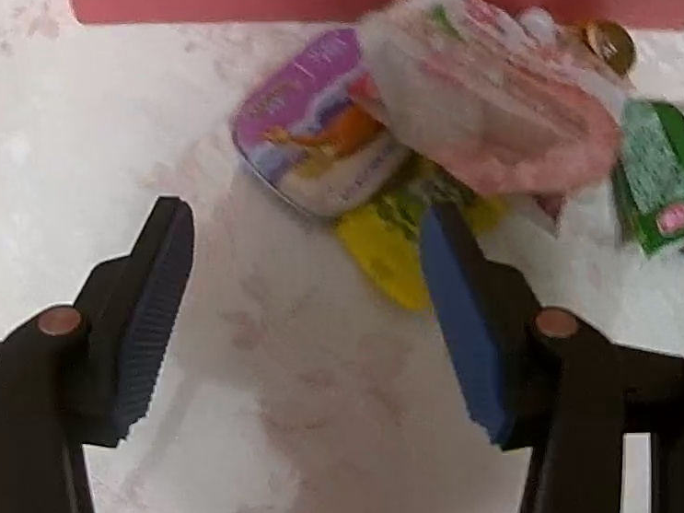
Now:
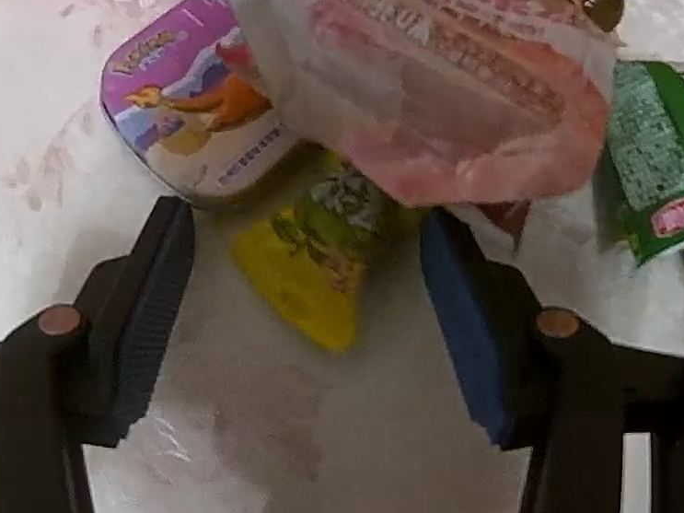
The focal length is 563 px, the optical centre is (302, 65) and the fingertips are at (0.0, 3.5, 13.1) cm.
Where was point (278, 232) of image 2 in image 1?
[380, 212]
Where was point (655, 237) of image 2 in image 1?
[659, 234]
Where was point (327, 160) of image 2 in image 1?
[423, 166]
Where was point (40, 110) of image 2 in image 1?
[171, 128]
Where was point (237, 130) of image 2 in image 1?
[352, 158]
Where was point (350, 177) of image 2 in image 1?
[439, 178]
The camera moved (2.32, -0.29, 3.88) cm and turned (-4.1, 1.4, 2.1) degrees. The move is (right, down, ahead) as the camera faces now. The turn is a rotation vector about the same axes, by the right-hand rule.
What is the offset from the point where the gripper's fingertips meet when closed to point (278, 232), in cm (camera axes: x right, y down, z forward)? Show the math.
Match in image 1: (380, 212)
Lens distortion: small
Corrected for the turn = (380, 212) rotated by (4.1, -1.4, -2.1) degrees = (369, 167)
Shift in x = 369 − 278 = 91 px
Pixels from centre = 369 − 302 = 67 px
Depth = (focal length × move right − pixels from centre × move ahead) ÷ shift = (563 × 2.32 − 67 × 3.88) ÷ 91 = (1306.16 − 259.96) ÷ 91 = 1046.2 ÷ 91 = 11.5 cm
Right of the camera = (x − centre x) × depth ÷ focal length = (278 − 302) × 11.5 ÷ 563 = -0.5 cm
Down from the camera = (y − centre y) × depth ÷ focal length = (232 − 65) × 11.5 ÷ 563 = 3.4 cm
From the fingertips = (right, down, depth) − fingertips = (-0.5, 3.4, 11.5) − (0.0, 3.5, 13.1) = (-0.5, -0.1, -1.6) cm
Between the fingers? yes
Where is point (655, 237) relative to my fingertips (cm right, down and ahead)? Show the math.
Match in image 1: (659, 234)
Lens distortion: too large to triangulate
Depth by eye ≈ 11.4 cm
Right of the camera ≈ 8.7 cm
Down from the camera ≈ 4.2 cm
From the fingertips = (right, down, depth) − fingertips = (8.7, 4.2, 11.4) − (0.0, 3.5, 13.1) = (8.7, 0.7, -1.7) cm
Between the fingers? no
